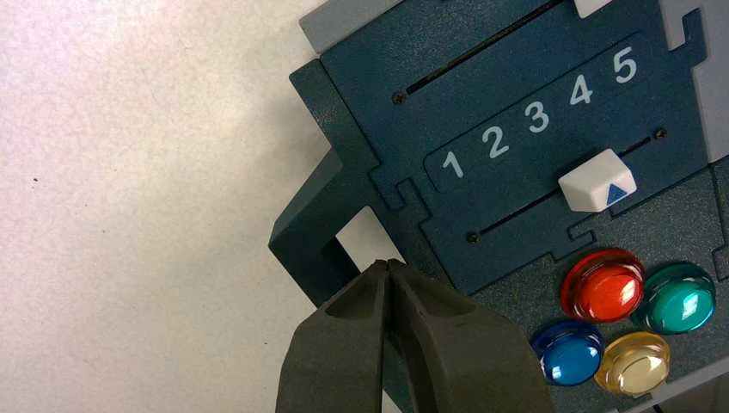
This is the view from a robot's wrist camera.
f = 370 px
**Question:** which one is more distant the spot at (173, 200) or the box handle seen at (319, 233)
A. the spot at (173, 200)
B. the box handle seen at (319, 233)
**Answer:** A

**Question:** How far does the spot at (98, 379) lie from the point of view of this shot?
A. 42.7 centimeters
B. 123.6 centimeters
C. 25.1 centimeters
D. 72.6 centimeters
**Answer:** C

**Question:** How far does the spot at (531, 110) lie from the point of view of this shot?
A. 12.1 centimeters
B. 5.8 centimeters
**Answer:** A

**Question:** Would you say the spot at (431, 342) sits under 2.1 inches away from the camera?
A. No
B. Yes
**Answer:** A

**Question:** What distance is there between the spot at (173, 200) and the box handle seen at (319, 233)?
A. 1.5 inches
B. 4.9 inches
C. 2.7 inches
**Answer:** B

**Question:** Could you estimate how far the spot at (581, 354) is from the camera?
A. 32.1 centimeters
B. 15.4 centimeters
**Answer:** B

